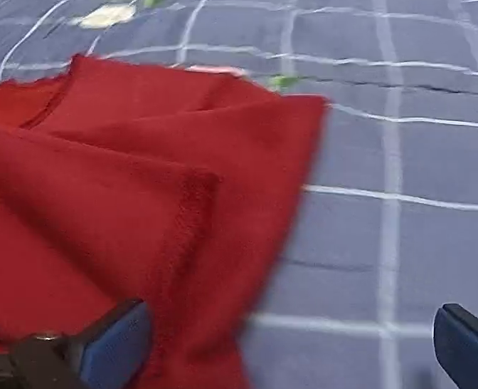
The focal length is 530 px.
### Depth check: which is nearer the camera, pixel (x=36, y=175) or pixel (x=391, y=7)?
pixel (x=36, y=175)

### Depth check: is pixel (x=396, y=68) in front of pixel (x=169, y=351) from the camera's point of view?
No.

### Okay, pixel (x=186, y=352) versus pixel (x=418, y=67): which one's closer to the camera?
pixel (x=186, y=352)

